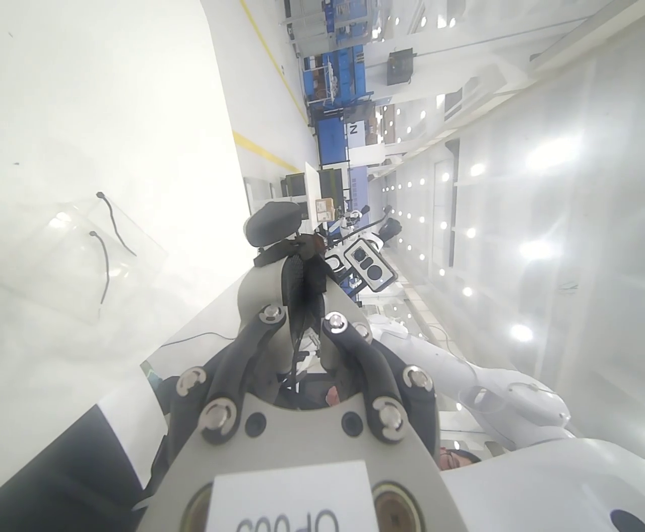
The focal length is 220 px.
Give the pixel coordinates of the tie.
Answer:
(303,282)

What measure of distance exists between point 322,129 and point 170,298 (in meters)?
6.422

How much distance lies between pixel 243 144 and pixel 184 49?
1.894m

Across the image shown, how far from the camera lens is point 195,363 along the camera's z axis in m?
1.302

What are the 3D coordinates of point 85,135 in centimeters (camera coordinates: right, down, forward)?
(-24.2, -13.9, 24.2)

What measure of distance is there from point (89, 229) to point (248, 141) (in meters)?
2.348

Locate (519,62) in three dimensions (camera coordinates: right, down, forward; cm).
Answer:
(338.6, -326.7, 363.7)

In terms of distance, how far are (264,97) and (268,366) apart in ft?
11.223

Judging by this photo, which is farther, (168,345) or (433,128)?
(433,128)

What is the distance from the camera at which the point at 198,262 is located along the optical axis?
40.8 centimetres

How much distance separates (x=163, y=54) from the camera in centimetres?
35.7

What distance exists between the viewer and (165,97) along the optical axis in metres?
0.357

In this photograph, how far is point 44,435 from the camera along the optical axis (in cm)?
19.3

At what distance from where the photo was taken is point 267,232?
174mm

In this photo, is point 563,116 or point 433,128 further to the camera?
point 433,128

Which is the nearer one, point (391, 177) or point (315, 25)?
point (315, 25)

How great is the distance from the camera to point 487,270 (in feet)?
14.363

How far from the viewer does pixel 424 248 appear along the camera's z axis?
6.338m
